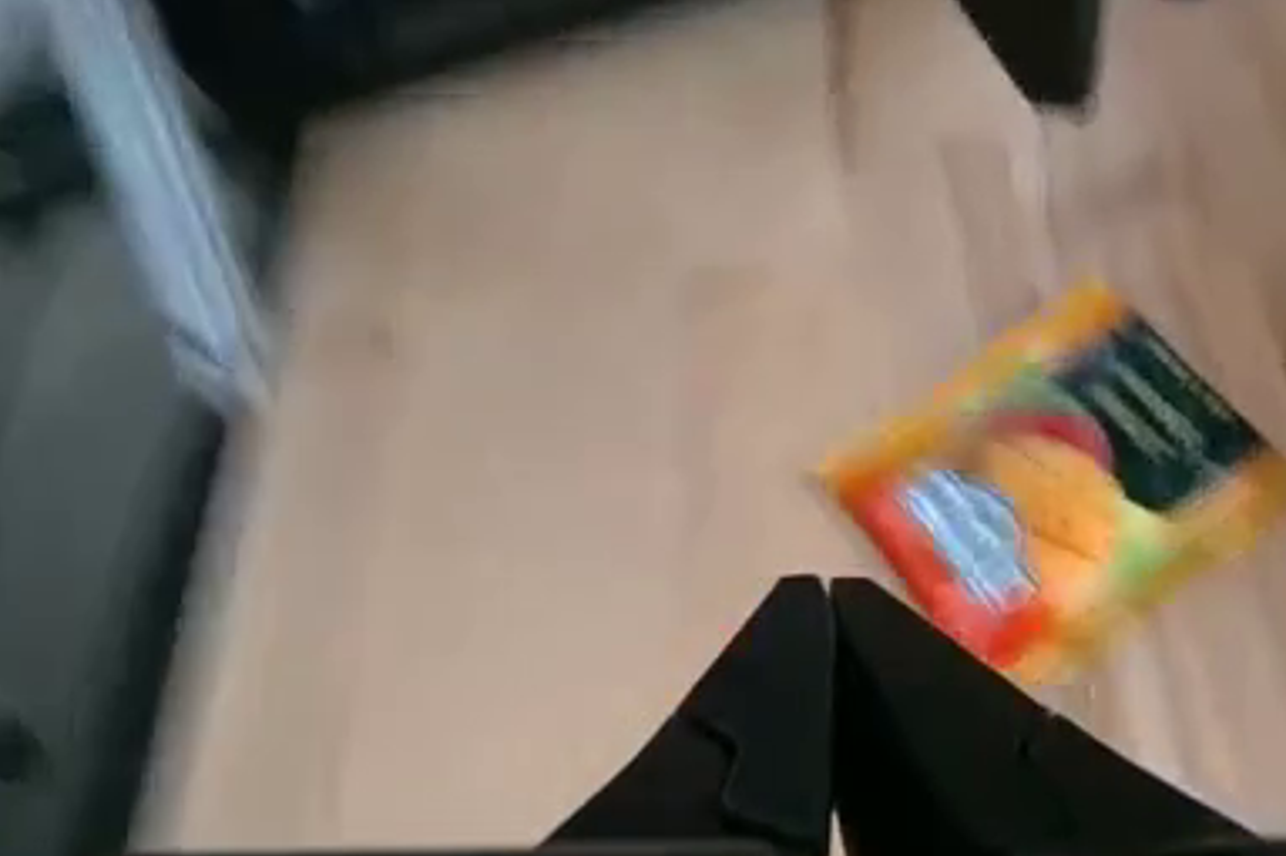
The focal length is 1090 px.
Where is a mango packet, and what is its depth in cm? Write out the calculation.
Location: (1072, 478)
Opposite edges: (973, 362), (1150, 603)
Span in the image = √((1150 - 973)² + (603 - 362)²) = 299 px
Actual span ≈ 6.7 cm
Depth = focal length · actual span / span in the image = 1090 · 6.7 / 299 = 24.4 cm
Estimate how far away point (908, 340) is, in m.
0.266
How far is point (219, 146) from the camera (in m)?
0.374
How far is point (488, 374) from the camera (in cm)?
31.3
